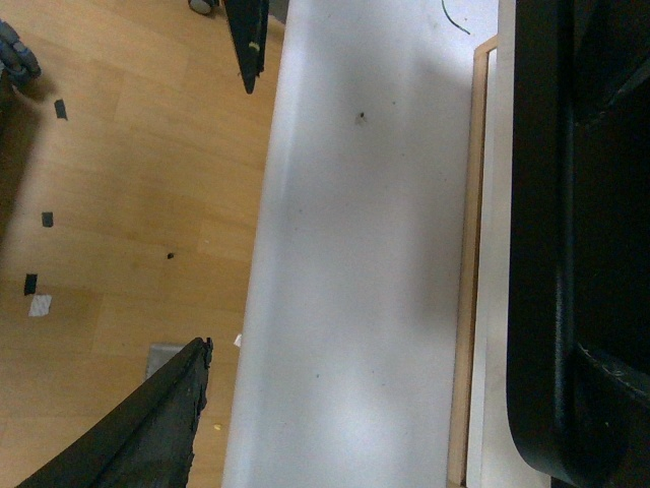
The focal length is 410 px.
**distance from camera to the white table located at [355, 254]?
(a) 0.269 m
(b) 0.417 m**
a

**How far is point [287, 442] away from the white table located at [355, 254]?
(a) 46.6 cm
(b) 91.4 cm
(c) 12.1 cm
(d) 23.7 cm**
c

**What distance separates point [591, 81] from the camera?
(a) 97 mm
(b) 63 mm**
a

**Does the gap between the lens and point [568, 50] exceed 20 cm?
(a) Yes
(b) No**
b

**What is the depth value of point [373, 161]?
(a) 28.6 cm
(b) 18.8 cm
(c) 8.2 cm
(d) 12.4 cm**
a

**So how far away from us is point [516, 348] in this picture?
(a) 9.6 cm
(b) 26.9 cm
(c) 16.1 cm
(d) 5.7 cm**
a

